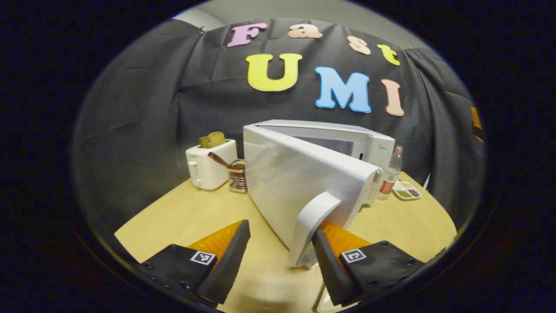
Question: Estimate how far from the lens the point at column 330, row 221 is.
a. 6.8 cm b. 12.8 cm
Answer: b

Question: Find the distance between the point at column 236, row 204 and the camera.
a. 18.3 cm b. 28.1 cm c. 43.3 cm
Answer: c

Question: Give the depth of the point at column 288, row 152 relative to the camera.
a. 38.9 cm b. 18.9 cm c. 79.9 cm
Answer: b

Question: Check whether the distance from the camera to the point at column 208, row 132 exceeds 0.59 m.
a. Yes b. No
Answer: a

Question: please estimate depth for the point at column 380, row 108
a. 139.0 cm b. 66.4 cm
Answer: b

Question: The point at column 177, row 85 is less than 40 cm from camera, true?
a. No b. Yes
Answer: a

